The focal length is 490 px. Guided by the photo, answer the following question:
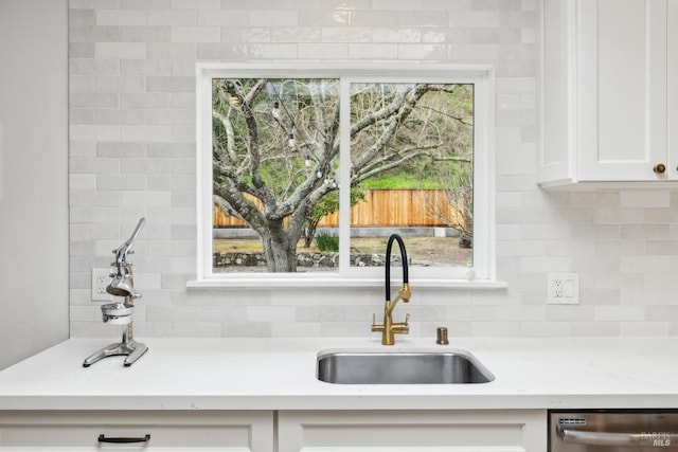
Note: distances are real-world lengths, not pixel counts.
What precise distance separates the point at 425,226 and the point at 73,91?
158 centimetres

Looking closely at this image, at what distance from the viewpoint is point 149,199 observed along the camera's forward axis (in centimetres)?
202

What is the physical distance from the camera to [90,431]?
55.7 inches

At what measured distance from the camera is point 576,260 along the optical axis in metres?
2.04

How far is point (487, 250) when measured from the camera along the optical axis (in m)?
2.12

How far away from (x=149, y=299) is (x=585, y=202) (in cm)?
185

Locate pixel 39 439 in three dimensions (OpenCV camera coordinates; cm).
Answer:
(-87, 62, 142)

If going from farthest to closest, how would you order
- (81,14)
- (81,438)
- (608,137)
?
(81,14) → (608,137) → (81,438)

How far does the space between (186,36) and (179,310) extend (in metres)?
1.13

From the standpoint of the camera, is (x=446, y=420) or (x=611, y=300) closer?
(x=446, y=420)

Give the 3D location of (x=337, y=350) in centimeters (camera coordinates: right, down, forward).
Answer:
(-1, 49, 193)

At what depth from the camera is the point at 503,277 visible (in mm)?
2045

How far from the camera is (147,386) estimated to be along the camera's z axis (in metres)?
1.45

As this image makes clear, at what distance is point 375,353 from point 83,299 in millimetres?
1220

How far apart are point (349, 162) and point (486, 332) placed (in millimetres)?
925

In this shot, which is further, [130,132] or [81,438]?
[130,132]

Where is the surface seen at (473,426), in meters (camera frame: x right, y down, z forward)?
(0.39, 0.58, 1.42)

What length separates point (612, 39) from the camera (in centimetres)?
168

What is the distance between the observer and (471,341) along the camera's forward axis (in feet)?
6.58

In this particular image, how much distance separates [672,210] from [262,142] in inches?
68.9

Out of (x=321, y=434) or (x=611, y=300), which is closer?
(x=321, y=434)

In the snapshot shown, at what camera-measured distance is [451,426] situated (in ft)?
4.67

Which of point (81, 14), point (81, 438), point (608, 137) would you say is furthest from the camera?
point (81, 14)
